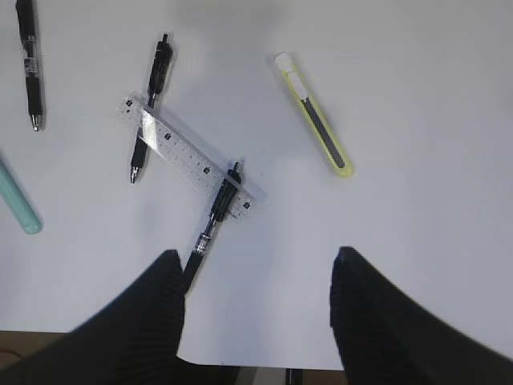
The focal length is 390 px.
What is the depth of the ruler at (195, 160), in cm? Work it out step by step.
True span ≈ 16.3 cm
Edges: (125, 99), (253, 210)
Apparent span = √((253 − 125)² + (210 − 99)²) = 169 px
Depth = focal length × true span ÷ apparent span = 390 × 16.3 ÷ 169 = 37.6 cm
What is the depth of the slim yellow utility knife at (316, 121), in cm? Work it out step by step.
True span ≈ 12.8 cm
Edges: (279, 55), (348, 176)
Apparent span = √((348 − 279)² + (176 − 55)²) = 139 px
Depth = focal length × true span ÷ apparent span = 390 × 12.8 ÷ 139 = 35.9 cm
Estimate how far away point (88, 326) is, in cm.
7.8
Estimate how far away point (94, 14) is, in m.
0.40
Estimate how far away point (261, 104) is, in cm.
37.4
